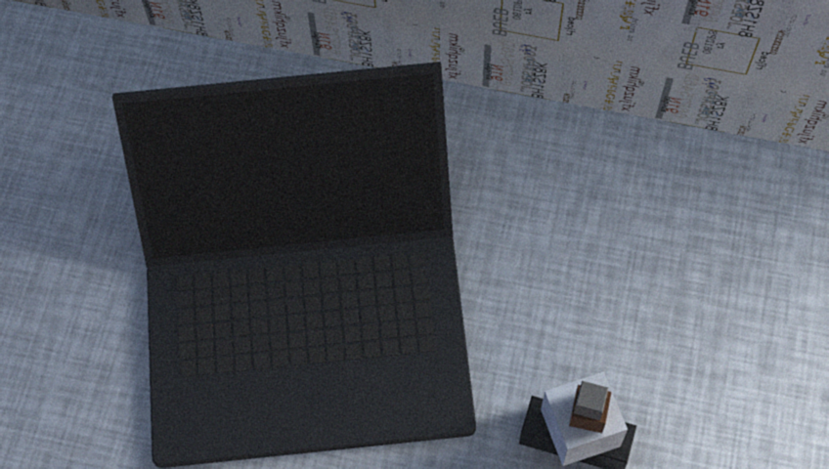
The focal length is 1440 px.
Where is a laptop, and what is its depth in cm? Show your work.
Position in the image: (297, 264)
Edges: (276, 78), (313, 452)
Size in the image = sqrt((313 - 276)**2 + (452 - 78)**2) = 376 px
Actual size ~ 37.5 cm
Depth = focal length * actual size / size in the image = 1440 * 37.5 / 376 = 143.6 cm
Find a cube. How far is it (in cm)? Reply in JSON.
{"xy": [576, 438], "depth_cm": 134.5}
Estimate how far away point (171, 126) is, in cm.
144.1
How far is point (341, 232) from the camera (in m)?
1.519
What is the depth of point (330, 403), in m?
1.459
